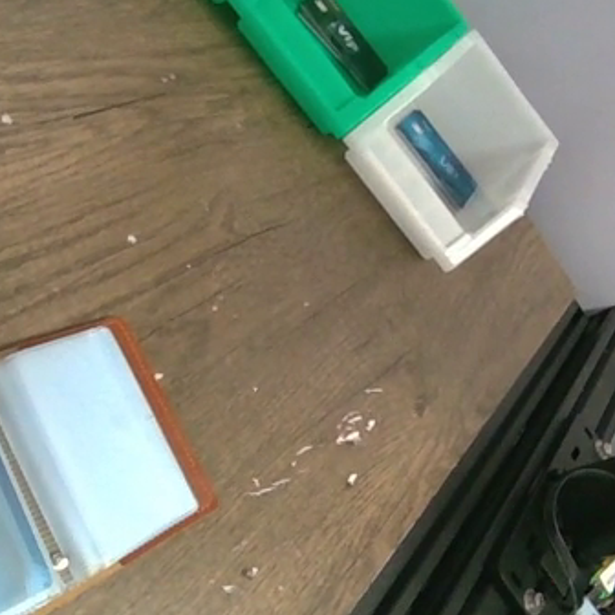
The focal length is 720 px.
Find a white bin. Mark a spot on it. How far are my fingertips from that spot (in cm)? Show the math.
Where the fingertips would meet: pixel (284, 589), depth ≈ 9.5 cm
White bin: pixel (465, 92), depth ≈ 60.6 cm
Forward = object depth − fingertip depth = 60.6 − 9.5 = 51.1 cm
Right of the fingertips ≈ 15.7 cm
Down from the fingertips ≈ -23.5 cm
Distance = √(forward² + right² + down²) = √(51.1² + 15.7² + (-23.5)²) = 58.4 cm
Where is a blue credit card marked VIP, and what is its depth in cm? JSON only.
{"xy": [449, 174], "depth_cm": 61.5}
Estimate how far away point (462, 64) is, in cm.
59.4
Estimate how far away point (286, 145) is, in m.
0.50
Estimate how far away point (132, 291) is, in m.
0.37
